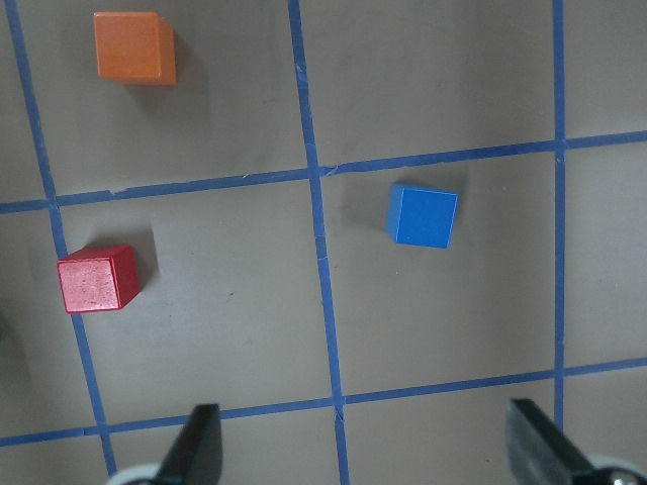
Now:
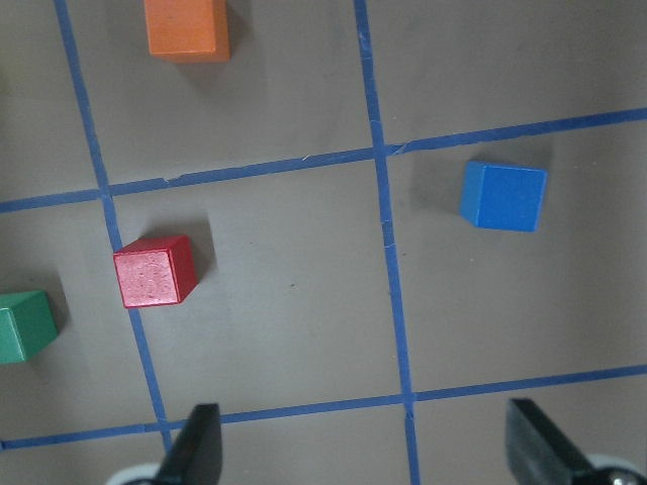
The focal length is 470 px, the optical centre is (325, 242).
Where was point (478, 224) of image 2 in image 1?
[398, 241]
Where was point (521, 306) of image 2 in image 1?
[441, 316]
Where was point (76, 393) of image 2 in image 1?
[16, 397]
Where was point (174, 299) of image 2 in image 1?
[115, 305]
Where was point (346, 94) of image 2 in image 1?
[283, 119]
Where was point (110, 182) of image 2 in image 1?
[58, 193]
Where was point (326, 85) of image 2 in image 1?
[265, 110]
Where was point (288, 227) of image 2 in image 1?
[228, 240]
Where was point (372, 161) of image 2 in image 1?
[307, 180]
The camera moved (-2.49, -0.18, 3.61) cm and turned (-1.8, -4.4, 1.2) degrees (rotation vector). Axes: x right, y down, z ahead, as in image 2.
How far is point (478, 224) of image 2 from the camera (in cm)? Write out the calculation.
Match in image 1: (398, 241)
Lens distortion: small
Without the rotation = (398, 241) rotated by (1.8, 4.4, -1.2) degrees = (435, 224)
Shift in x = 435 - 478 = -43 px
Pixels from centre = 435 - 325 = 110 px
Depth = (focal length * move right - pixels from centre * move ahead) / shift = (470 * (-2.49) - 110 * 3.61) / (-43) = (-1170.3 - 397.1) / (-43) = -1567.4 / (-43) = 36.5 cm
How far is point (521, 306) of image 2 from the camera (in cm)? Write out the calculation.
Match in image 1: (441, 316)
Lens distortion: small
Without the rotation = (441, 316) rotated by (1.8, 4.4, -1.2) degrees = (481, 300)
Shift in x = 481 - 521 = -40 px
Pixels from centre = 481 - 325 = 156 px
Depth = (focal length * move right - pixels from centre * move ahead) / shift = (470 * (-2.49) - 156 * 3.61) / (-40) = (-1170.3 - 563.16) / (-40) = -1733.46 / (-40) = 43.3 cm
